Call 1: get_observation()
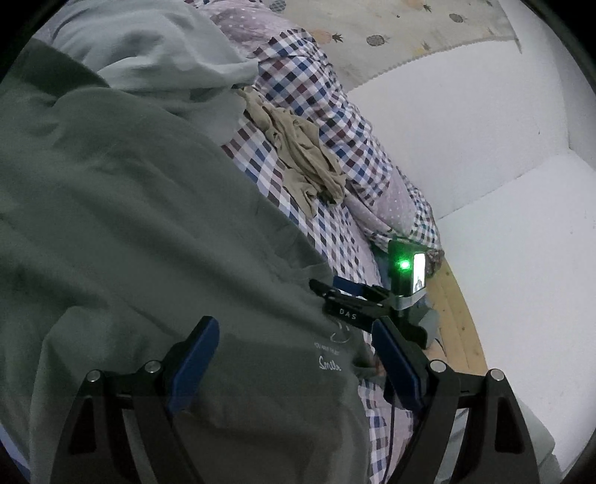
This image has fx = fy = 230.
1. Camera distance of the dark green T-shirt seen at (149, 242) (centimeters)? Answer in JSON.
{"estimate_cm": 12.4}
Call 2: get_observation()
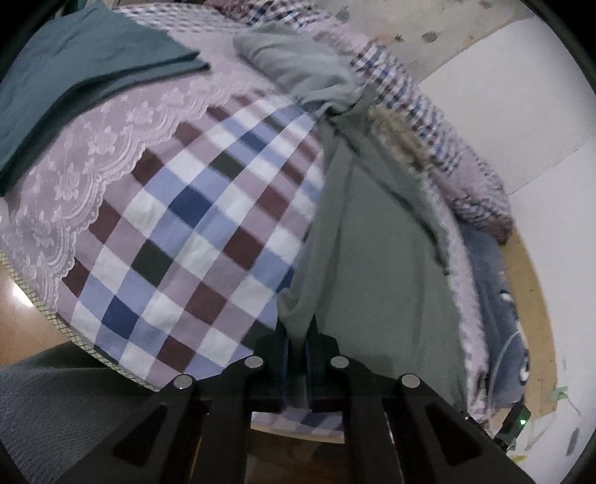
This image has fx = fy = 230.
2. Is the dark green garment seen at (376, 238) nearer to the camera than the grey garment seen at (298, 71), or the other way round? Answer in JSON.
{"estimate": "dark green garment"}
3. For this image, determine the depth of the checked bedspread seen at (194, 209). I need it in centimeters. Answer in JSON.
{"estimate_cm": 14.4}
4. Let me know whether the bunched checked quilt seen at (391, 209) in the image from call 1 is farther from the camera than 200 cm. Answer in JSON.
{"estimate": false}
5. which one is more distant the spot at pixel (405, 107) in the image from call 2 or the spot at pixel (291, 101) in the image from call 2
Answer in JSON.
{"estimate": "spot at pixel (405, 107) in the image from call 2"}
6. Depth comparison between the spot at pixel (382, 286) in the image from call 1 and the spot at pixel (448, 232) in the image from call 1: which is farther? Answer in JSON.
{"estimate": "spot at pixel (448, 232) in the image from call 1"}
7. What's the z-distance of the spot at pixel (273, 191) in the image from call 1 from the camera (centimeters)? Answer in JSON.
{"estimate_cm": 36.1}
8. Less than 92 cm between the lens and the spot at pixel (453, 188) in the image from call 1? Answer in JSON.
{"estimate": false}
